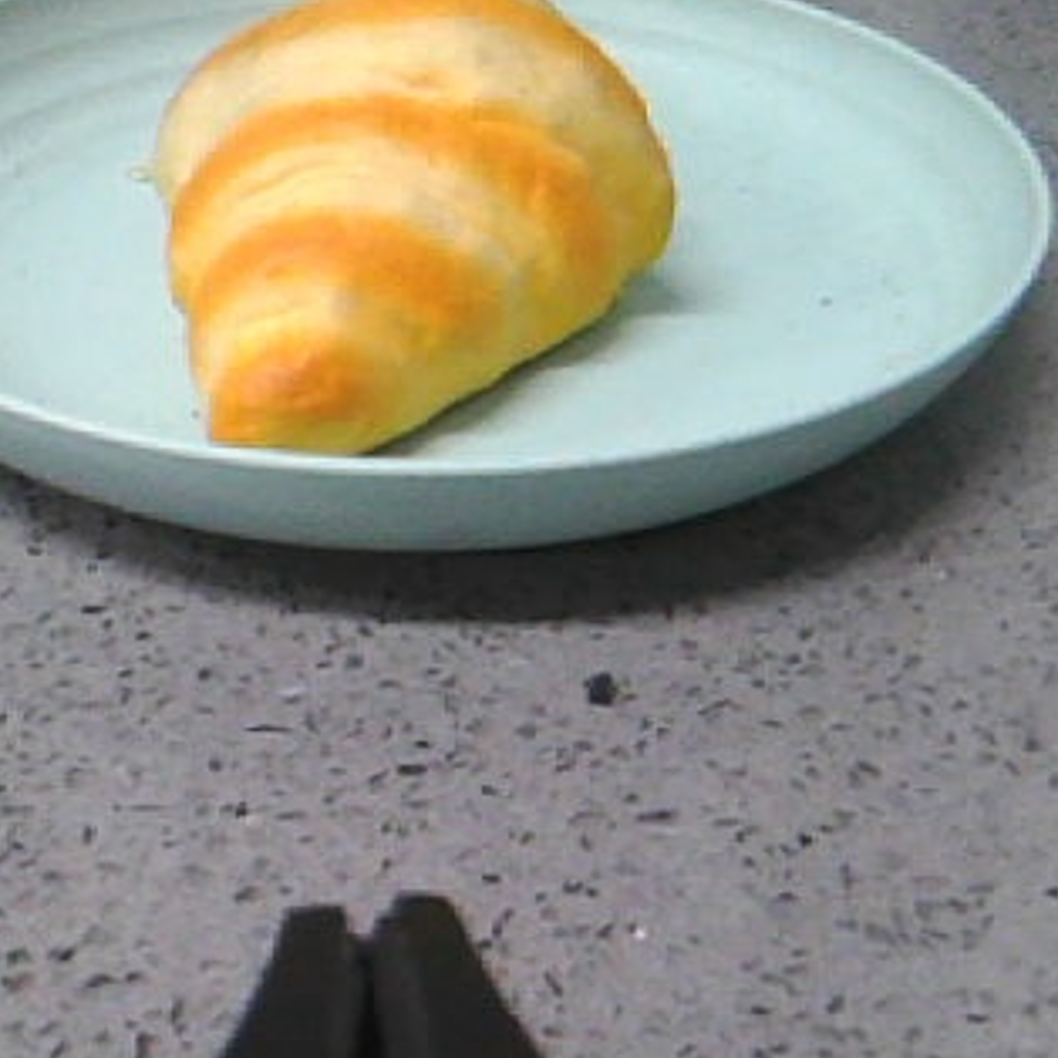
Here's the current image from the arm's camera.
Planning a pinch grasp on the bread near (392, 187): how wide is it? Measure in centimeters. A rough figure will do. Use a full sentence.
The span of the bread near (392, 187) from edge to edge is 8 centimeters.
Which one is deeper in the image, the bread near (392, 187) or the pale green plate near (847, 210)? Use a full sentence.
Of the pale green plate near (847, 210) and the bread near (392, 187), the more distant from the viewpoint is the pale green plate.
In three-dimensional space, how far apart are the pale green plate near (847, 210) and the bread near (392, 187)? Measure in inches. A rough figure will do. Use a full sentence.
The bread near (392, 187) lies at a distance from the pale green plate near (847, 210) of about 4 inches.
